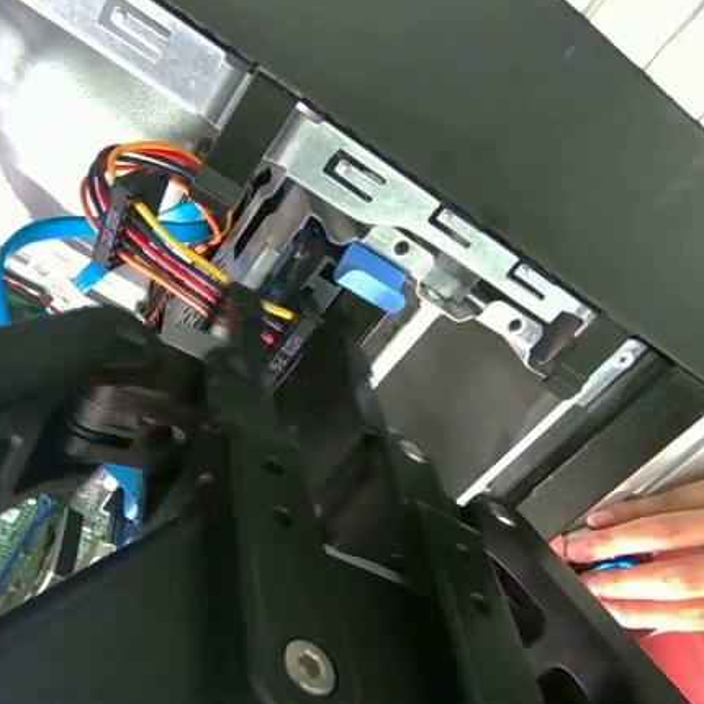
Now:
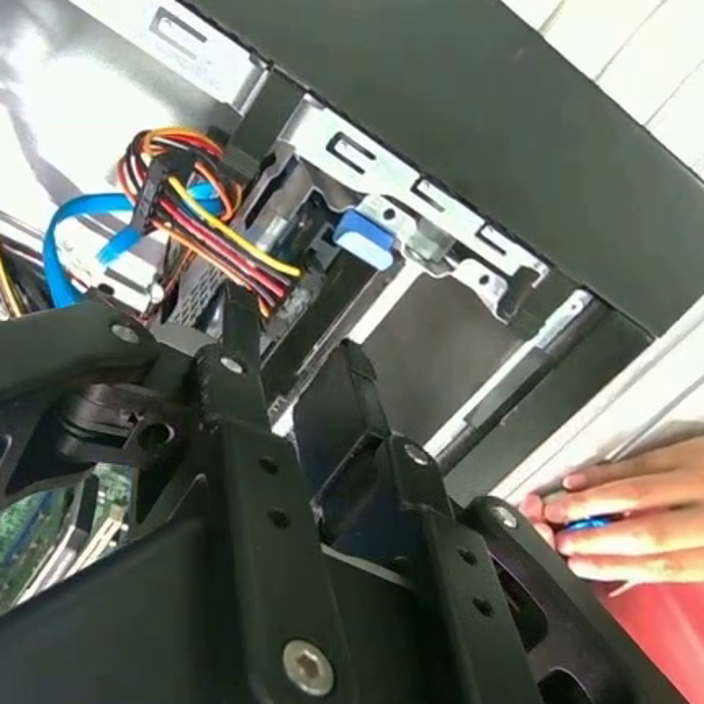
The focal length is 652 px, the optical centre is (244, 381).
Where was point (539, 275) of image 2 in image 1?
[583, 323]
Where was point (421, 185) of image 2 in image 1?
[442, 216]
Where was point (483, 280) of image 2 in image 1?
[514, 325]
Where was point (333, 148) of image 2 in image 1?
[332, 170]
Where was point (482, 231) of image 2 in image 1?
[515, 271]
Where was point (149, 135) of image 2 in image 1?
[117, 150]
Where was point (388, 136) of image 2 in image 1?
[400, 156]
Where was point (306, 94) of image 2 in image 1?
[299, 103]
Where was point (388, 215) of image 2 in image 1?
[401, 249]
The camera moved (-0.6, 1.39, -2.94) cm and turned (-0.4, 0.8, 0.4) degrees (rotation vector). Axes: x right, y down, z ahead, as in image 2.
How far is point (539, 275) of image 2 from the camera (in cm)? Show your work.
In image 1: (583, 323)
Lens distortion: small
Without the rotation = (583, 323) rotated by (0.4, -0.8, -0.4) degrees = (571, 317)
Shift in y = 317 - 275 = 42 px
Pixels from centre = 317 - 381 = -64 px
Depth = (focal length × move down - pixels from centre × move ahead) / shift = (652 × 1.39 - (-64) × (-2.94)) / 42 = (906.28 - 188.16) / 42 = 718.12 / 42 = 17.1 cm
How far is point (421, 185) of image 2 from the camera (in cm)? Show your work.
In image 1: (442, 216)
Lens distortion: small
Without the rotation = (442, 216) rotated by (0.4, -0.8, -0.4) degrees = (431, 210)
Shift in y = 210 - 185 = 25 px
Pixels from centre = 210 - 381 = -171 px
Depth = (focal length × move down - pixels from centre × move ahead) / shift = (652 × 1.39 - (-171) × (-2.94)) / 25 = (906.28 - 502.74) / 25 = 403.54 / 25 = 16.1 cm
